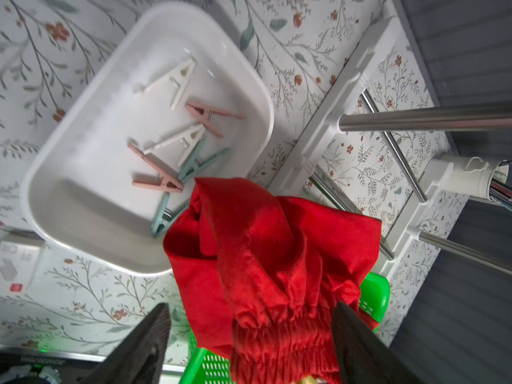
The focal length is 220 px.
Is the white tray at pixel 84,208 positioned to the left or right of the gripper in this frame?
Left.

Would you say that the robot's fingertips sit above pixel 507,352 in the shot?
Yes.

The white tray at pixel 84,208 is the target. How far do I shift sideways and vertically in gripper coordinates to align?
185 mm left, 37 mm down.

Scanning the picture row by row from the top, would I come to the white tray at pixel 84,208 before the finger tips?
Yes.

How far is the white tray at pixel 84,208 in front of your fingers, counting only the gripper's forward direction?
145 mm.

